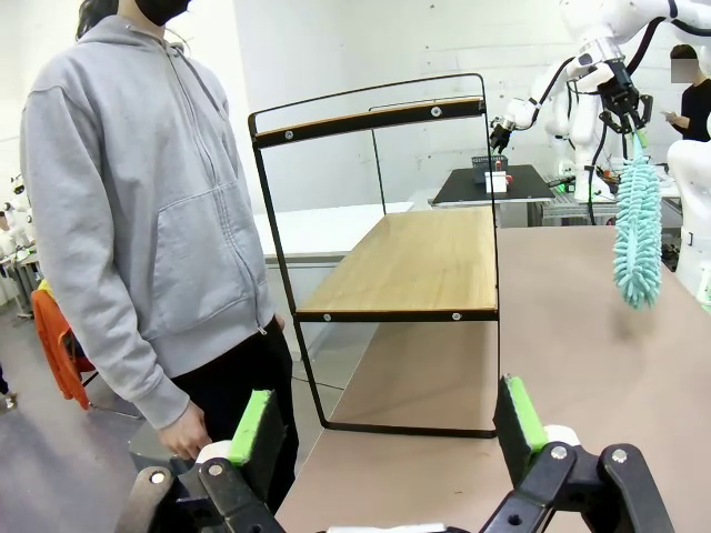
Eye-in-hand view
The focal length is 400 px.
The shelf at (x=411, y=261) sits 0.48 meters from the camera.
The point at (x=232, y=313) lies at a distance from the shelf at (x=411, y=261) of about 0.34 meters.
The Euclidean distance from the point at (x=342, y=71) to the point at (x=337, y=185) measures 1.03 meters.
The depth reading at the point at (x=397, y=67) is 3.02 meters.
